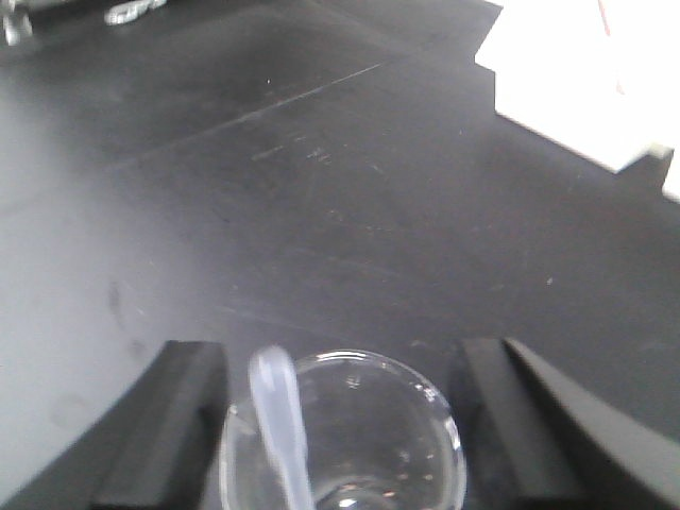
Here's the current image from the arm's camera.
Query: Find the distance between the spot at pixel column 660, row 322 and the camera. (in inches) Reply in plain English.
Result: 13.5 inches, roughly.
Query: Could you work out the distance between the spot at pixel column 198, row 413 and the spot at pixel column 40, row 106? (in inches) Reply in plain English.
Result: Just about 21.9 inches.
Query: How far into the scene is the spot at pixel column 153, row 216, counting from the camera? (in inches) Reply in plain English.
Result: Looks like 16.2 inches.
